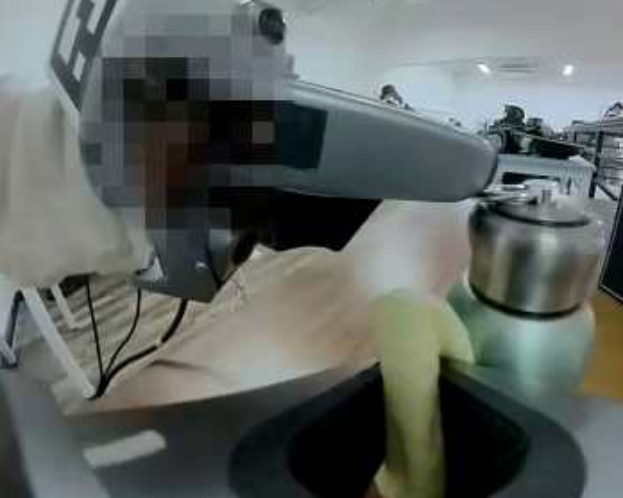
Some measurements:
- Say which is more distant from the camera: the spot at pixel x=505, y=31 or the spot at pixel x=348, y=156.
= spot at pixel x=505, y=31
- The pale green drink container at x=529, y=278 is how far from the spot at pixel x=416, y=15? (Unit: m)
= 5.540
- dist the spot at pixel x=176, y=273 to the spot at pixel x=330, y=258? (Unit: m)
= 0.241
